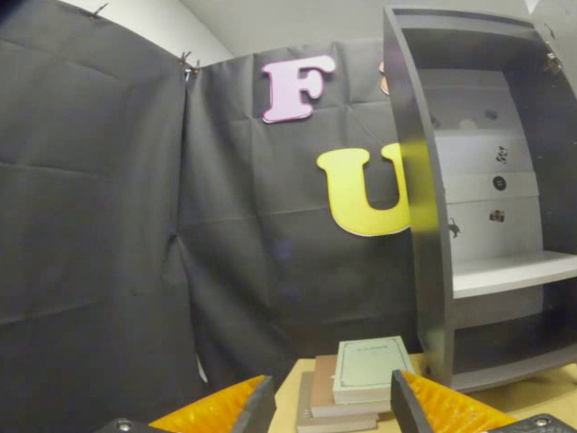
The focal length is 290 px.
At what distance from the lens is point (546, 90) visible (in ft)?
1.422

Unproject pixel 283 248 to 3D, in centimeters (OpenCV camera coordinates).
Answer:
(-1.6, 11.9, 95.3)

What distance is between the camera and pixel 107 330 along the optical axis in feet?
2.038

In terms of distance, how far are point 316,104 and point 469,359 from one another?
1.038 metres

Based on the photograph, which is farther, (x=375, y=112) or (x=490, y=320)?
(x=375, y=112)

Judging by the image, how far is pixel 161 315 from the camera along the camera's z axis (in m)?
0.827

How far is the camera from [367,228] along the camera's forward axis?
0.878 m

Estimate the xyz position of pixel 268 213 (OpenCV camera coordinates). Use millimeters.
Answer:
(-68, -11, 976)

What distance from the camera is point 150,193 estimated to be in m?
0.915

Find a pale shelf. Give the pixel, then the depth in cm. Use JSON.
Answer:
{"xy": [524, 272], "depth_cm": 40.1}

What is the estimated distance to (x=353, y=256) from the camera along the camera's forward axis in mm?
890

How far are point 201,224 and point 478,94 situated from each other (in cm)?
105.6

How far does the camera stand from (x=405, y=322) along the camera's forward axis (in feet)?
2.665

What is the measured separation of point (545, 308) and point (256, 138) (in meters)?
1.158

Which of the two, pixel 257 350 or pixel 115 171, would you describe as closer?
pixel 115 171

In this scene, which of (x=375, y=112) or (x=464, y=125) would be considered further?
(x=375, y=112)

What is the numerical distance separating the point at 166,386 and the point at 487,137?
1.320m

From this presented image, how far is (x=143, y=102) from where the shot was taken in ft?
2.993
